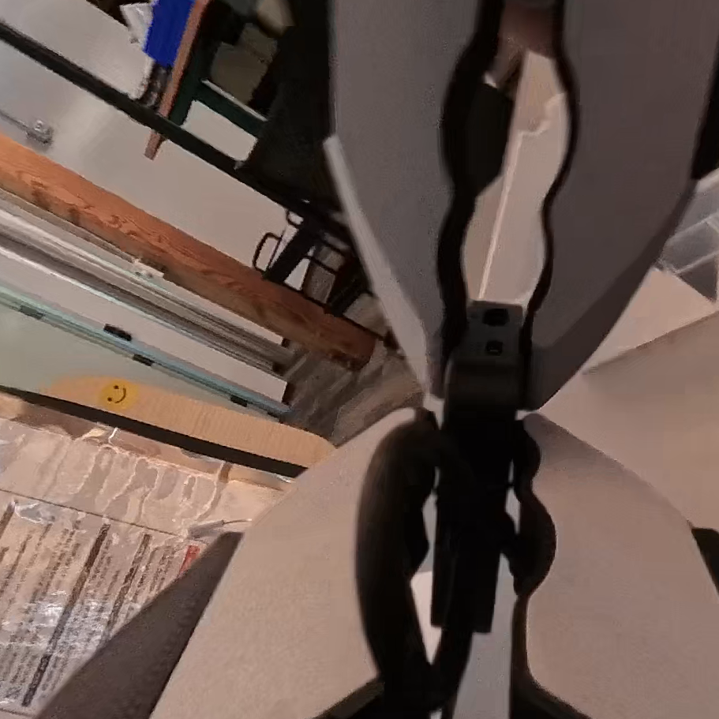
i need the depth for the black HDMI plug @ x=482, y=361 Somewhere near 4.5 inches.
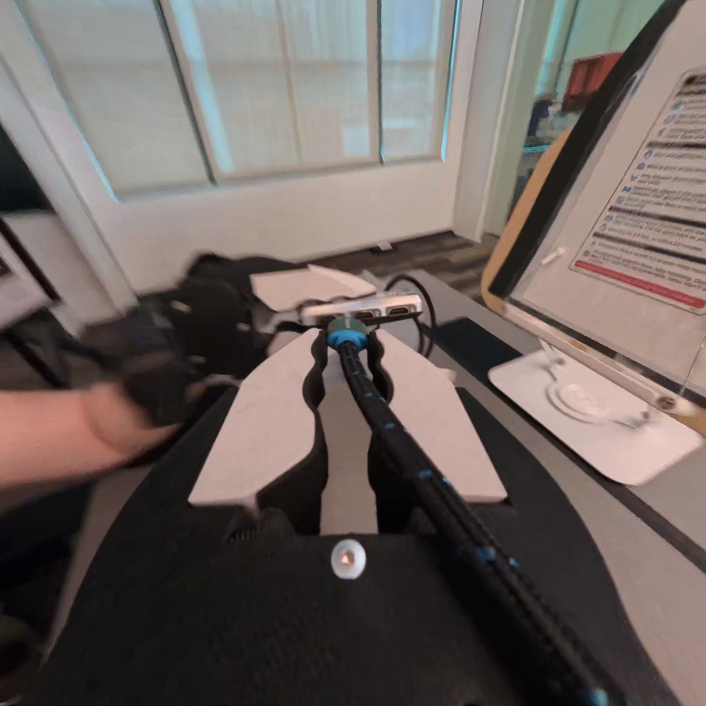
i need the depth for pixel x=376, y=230 Somewhere near 123.0 inches.
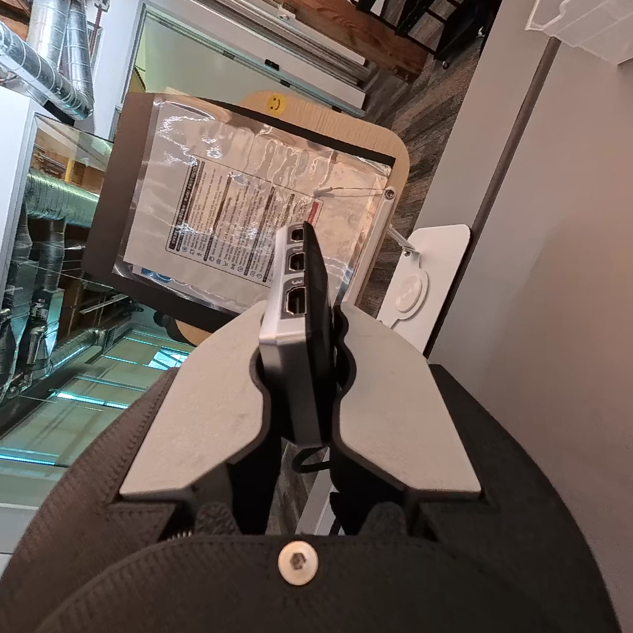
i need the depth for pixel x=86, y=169 Somewhere near 159.0 inches.
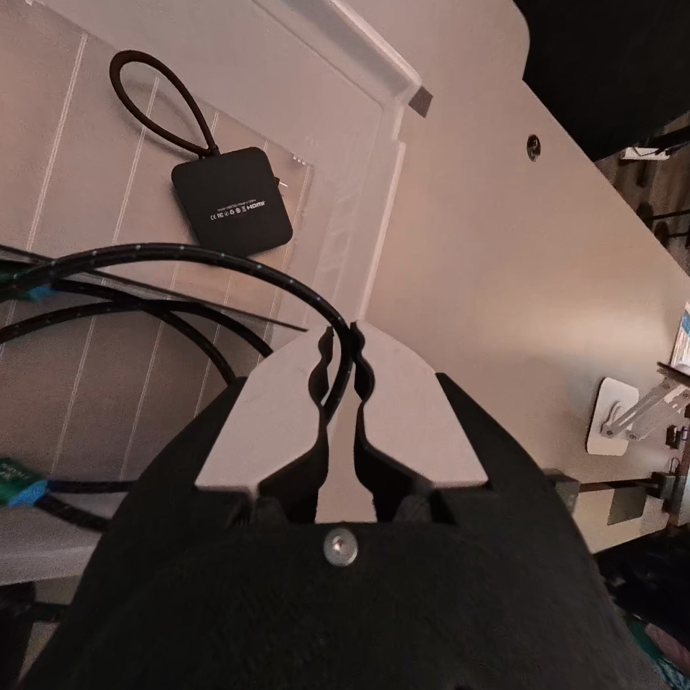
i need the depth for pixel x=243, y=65 Somewhere near 7.9 inches.
